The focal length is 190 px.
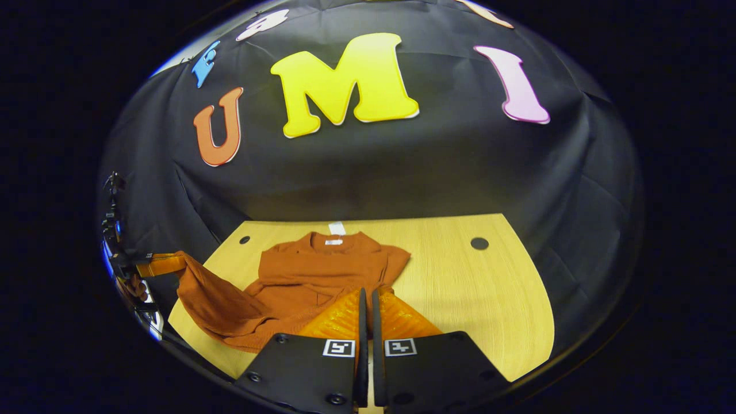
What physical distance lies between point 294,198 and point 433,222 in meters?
0.47

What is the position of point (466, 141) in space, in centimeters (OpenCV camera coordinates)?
(24.2, -19.9, 38.0)

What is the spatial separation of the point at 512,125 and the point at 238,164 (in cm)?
85.6

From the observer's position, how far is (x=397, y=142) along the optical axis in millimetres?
413

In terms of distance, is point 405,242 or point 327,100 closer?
point 327,100

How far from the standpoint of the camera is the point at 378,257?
0.44m

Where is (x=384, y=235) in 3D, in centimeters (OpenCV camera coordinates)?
(4.8, 8.2, 55.5)

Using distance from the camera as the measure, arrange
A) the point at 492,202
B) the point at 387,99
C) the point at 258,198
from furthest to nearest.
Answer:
the point at 258,198 → the point at 492,202 → the point at 387,99

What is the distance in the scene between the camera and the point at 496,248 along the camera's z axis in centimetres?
41.4

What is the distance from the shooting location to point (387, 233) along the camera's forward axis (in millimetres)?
561

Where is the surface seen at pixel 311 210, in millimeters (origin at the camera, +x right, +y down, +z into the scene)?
(-202, -7, 624)

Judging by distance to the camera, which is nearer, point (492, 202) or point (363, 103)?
point (363, 103)

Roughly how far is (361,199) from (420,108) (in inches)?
13.28

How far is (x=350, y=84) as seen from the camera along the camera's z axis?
0.34 metres

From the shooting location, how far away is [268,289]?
383 millimetres

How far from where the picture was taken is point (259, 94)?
1.194 feet

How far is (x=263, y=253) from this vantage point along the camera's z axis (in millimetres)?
487

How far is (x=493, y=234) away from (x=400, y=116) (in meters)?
0.46

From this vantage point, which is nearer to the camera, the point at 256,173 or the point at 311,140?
the point at 311,140

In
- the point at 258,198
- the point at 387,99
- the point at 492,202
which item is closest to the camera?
the point at 387,99

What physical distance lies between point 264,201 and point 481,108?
77.7cm

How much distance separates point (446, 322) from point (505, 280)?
18.7cm

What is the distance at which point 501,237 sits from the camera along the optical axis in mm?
447
